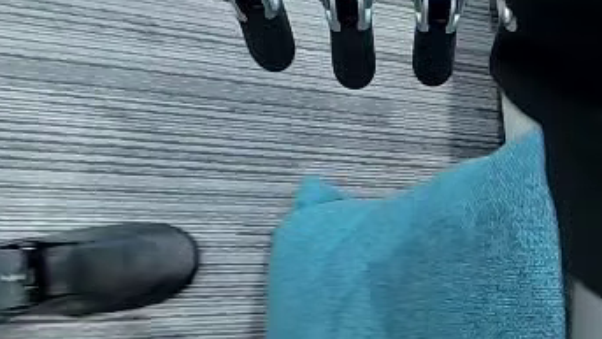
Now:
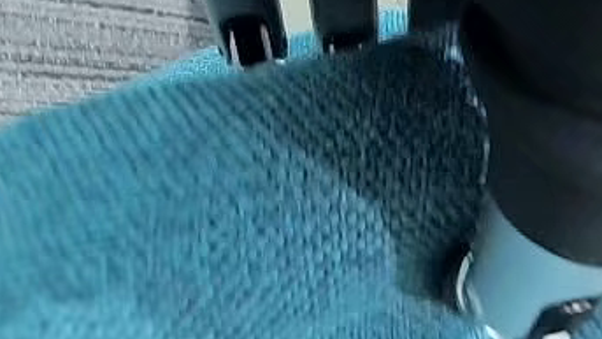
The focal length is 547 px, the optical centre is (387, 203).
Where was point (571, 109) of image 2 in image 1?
on the gripper
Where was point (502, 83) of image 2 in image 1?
on the gripper
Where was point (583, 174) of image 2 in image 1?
on the gripper
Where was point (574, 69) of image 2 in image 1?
on the gripper
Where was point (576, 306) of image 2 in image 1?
on the gripper
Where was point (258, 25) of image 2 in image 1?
on the gripper
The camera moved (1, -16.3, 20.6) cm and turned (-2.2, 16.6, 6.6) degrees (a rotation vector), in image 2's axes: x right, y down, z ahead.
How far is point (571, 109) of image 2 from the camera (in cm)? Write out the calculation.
In image 1: it moves with the camera, so can't triangulate
Depth by eye ≈ 7.1 cm
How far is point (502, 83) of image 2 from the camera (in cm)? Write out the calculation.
In image 1: it moves with the camera, so can't triangulate
Depth by eye ≈ 7.5 cm
